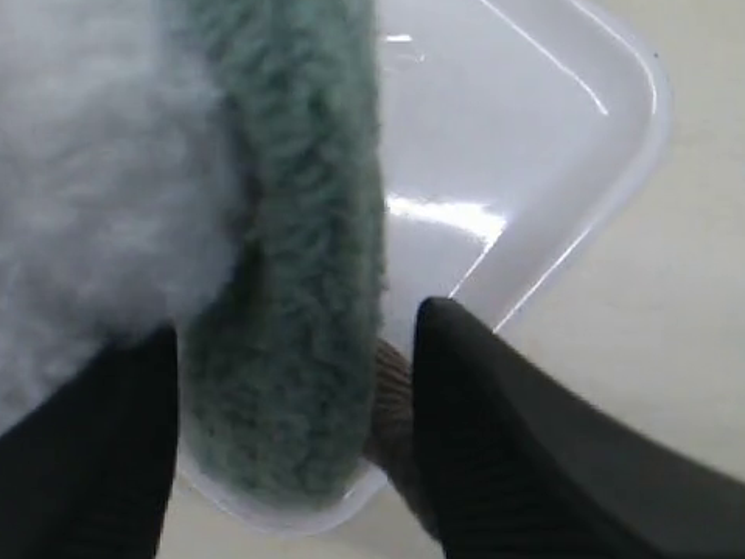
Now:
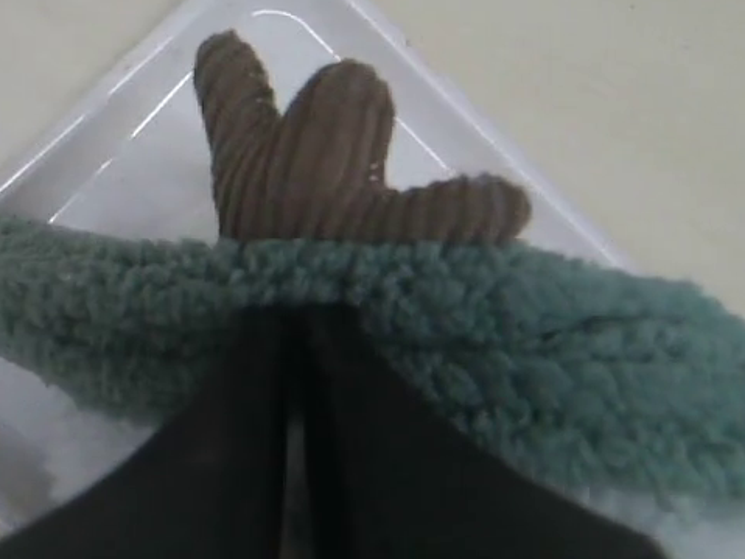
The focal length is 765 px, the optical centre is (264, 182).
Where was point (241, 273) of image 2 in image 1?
moved
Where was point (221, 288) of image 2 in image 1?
moved
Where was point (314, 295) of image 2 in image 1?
moved
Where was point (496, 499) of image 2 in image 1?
on the gripper
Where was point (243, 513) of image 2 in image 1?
on the gripper
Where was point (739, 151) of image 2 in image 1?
out of view
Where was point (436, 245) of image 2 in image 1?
moved
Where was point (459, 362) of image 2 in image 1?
moved
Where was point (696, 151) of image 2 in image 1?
out of view
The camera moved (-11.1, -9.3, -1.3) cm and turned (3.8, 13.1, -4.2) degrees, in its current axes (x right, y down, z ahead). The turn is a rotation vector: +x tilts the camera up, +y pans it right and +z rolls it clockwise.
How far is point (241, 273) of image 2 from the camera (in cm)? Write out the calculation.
Match in image 1: it moved, so can't triangulate
Estimated depth ~ 11.9 cm
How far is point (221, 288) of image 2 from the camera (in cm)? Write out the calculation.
Match in image 1: it moved, so can't triangulate
Estimated depth ~ 11.9 cm
